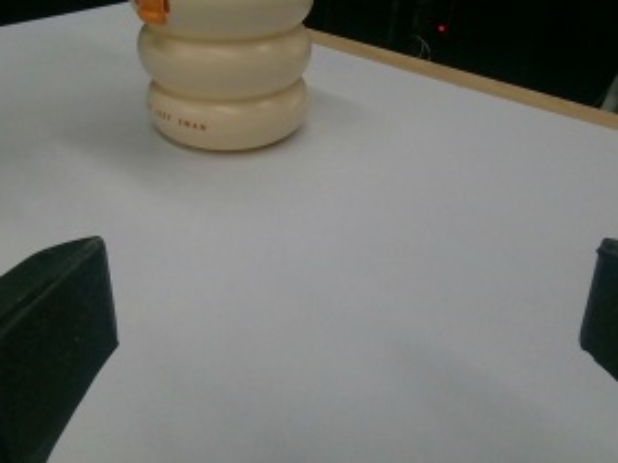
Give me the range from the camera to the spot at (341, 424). About 15.2 cm from the camera.
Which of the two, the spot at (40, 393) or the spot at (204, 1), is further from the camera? The spot at (204, 1) is further.
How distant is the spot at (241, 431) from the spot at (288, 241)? Best guess: 9.6 cm.
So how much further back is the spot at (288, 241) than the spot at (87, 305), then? The spot at (288, 241) is farther by 14.3 cm.
